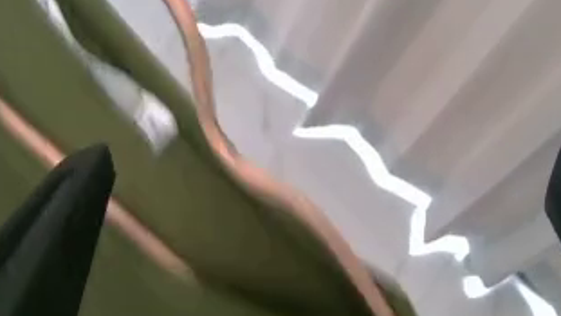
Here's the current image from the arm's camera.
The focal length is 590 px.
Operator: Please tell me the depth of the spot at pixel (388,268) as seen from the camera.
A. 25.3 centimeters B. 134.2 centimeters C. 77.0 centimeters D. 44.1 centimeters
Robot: B
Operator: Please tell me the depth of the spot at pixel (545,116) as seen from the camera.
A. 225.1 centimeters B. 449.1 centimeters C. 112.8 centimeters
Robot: C
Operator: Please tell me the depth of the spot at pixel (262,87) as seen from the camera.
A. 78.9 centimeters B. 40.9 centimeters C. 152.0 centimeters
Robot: C
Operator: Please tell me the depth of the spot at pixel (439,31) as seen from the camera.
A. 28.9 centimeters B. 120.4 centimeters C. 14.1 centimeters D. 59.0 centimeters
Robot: B
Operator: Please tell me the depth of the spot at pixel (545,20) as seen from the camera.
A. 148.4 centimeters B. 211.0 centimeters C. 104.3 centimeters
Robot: C
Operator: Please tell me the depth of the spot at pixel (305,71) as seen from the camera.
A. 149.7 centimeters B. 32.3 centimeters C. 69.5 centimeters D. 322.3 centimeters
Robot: A
